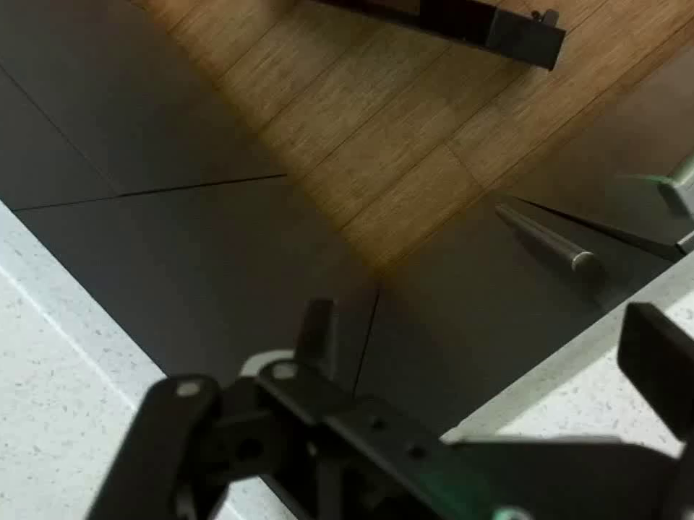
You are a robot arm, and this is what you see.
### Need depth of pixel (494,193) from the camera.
I'd say 1094 mm.

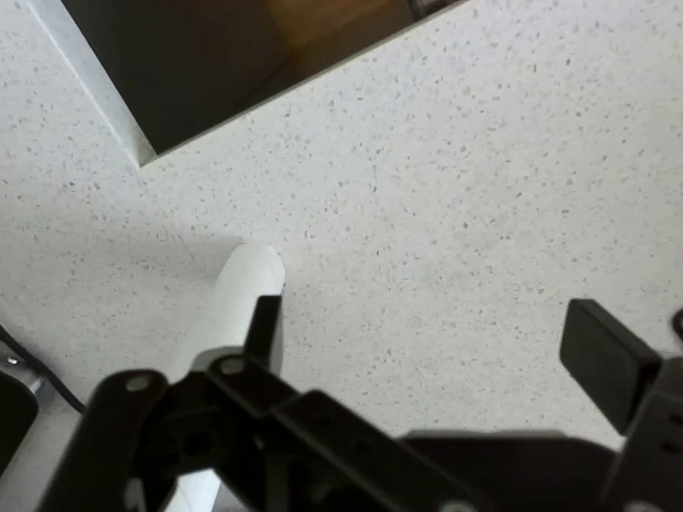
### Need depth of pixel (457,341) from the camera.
I'd say 410 mm.

